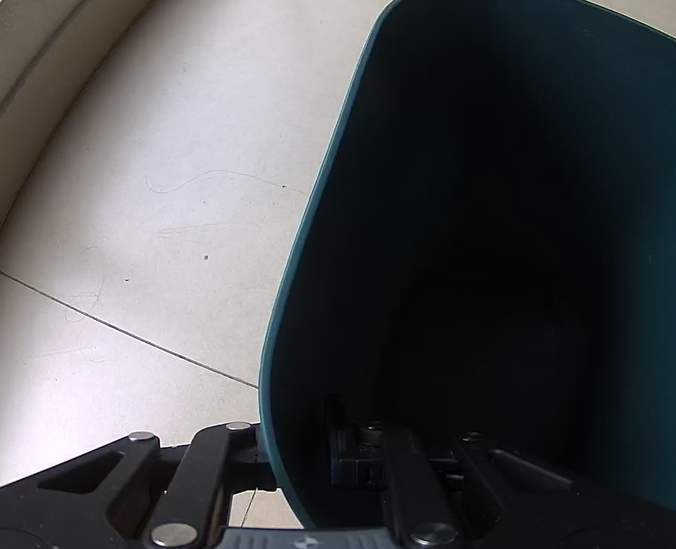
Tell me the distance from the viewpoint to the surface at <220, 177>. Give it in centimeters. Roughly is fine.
Maybe 45 cm.
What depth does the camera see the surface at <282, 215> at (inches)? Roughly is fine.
17 in.
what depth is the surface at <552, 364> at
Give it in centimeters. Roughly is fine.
Close to 33 cm.
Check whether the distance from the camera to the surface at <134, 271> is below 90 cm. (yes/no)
Yes.
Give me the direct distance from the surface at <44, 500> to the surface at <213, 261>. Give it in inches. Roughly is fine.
15 in or so.
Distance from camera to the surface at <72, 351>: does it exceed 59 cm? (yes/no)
No.
